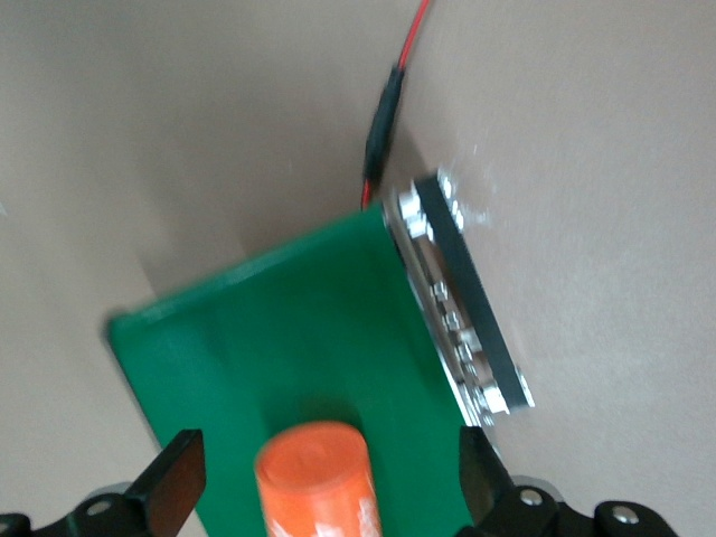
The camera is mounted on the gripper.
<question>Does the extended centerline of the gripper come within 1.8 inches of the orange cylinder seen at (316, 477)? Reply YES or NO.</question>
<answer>YES.</answer>
